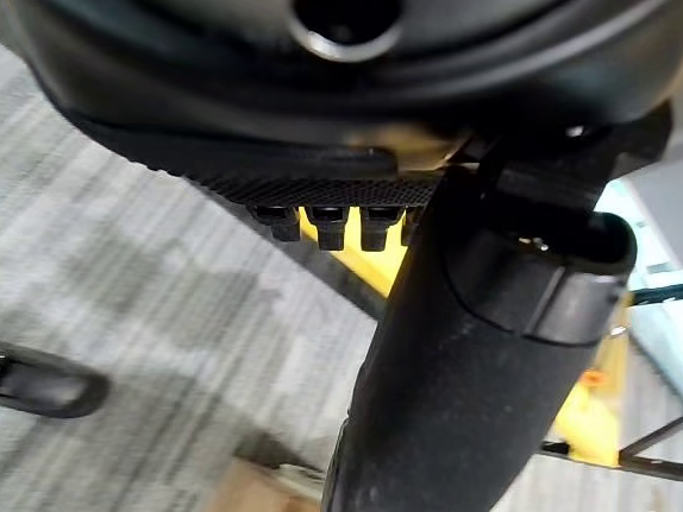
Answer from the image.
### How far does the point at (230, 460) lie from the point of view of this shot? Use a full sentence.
In this image, the depth of the point at (230, 460) is roughly 527 millimetres.

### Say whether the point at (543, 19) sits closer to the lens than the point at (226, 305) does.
Yes.

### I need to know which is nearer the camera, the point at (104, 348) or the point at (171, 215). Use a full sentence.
Of the point at (104, 348) and the point at (171, 215), the lower depth value goes to the point at (104, 348).

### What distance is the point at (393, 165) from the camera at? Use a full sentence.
The estimated depth of the point at (393, 165) from the camera is 63 millimetres.

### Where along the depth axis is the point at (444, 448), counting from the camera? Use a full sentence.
The distance from the camera to the point at (444, 448) comes out to 69 millimetres.

